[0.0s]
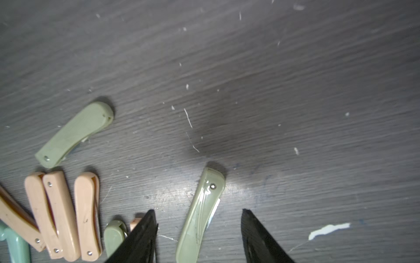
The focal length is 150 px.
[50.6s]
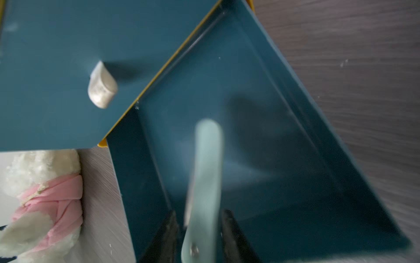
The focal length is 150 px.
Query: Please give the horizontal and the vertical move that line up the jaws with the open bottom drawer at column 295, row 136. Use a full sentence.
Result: The gripper is lined up with the open bottom drawer at column 295, row 136 once it moves 0.080 m right and 0.027 m up.
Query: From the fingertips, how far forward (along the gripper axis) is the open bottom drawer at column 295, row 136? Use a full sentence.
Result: The approach-axis offset between the TCP and the open bottom drawer at column 295, row 136 is 0.052 m.
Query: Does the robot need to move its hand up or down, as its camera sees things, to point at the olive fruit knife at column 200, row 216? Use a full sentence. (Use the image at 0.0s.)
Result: To line up on the olive fruit knife at column 200, row 216, the camera view shows the gripper should go down.
